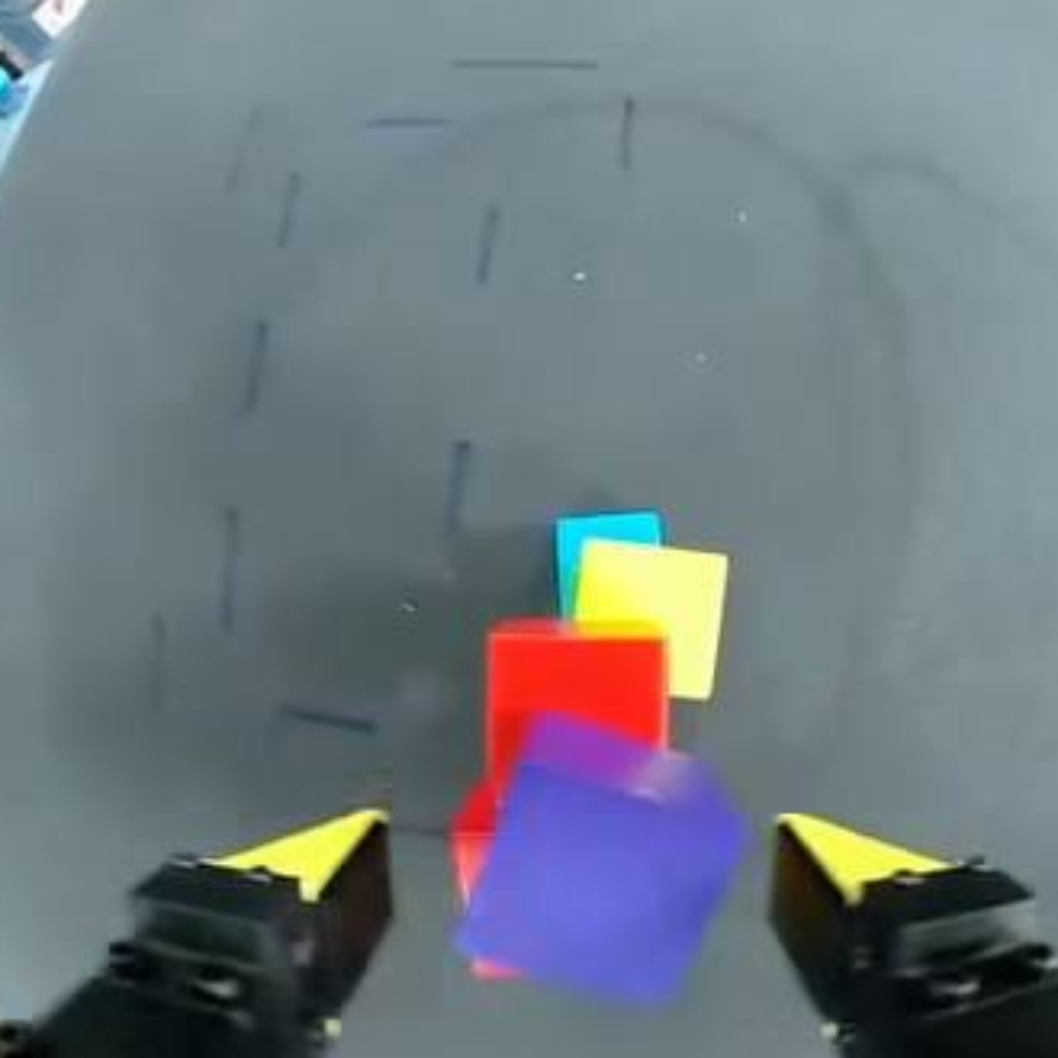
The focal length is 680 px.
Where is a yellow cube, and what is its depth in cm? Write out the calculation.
Position in the image: (628, 586)
Edge pixels: (573, 611), (720, 627)
Size in pixels = √((720 − 573)² + (627 − 611)²) = 148 px
Real size ≈ 3.1 cm
Depth = focal length × real size / size in pixels = 680 × 3.1 / 148 = 14.2 cm
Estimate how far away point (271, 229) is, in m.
0.224
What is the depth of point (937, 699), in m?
0.227
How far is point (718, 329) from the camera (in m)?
0.225
